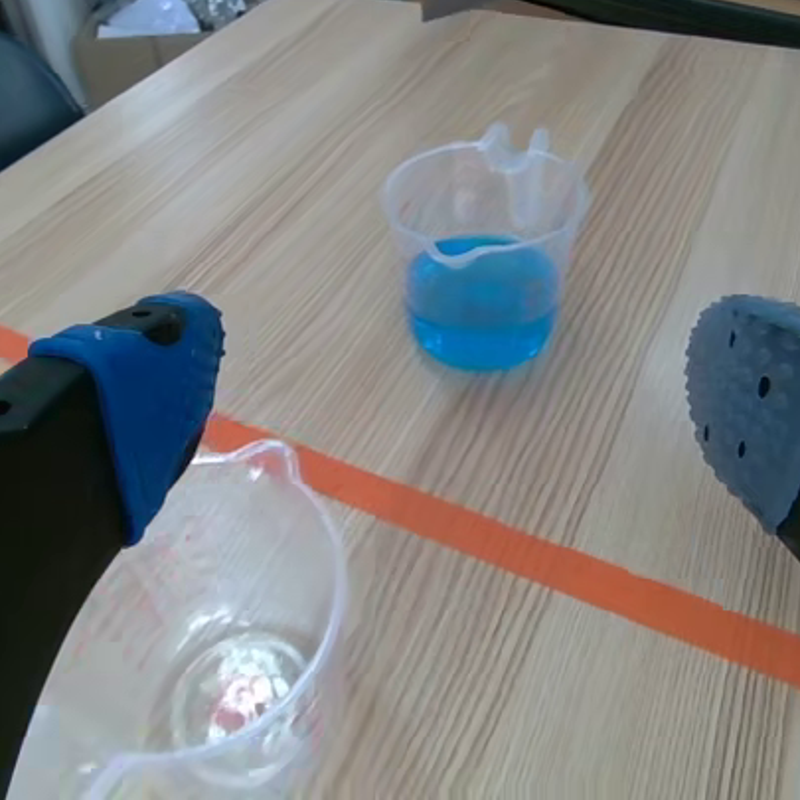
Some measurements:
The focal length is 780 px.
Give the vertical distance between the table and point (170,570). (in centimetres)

4.8

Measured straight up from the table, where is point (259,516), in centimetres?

7.0

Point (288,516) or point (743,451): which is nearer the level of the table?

point (288,516)

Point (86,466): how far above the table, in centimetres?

20.9

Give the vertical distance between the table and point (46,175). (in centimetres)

0.0

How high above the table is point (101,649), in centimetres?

4.3

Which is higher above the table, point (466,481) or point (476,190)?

point (476,190)

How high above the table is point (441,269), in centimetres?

7.5

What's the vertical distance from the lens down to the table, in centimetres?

28.4

